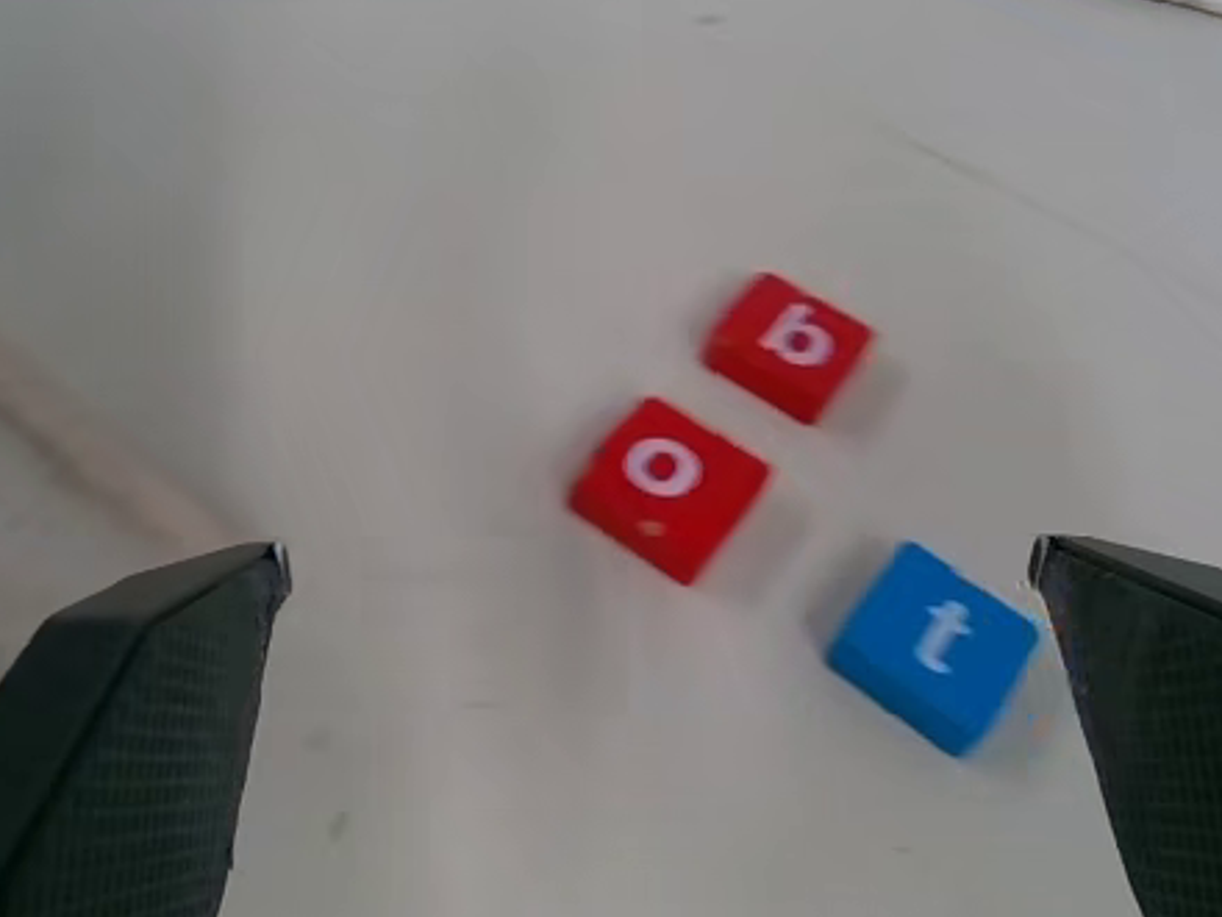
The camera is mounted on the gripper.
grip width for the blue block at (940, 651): 1.2 inches.
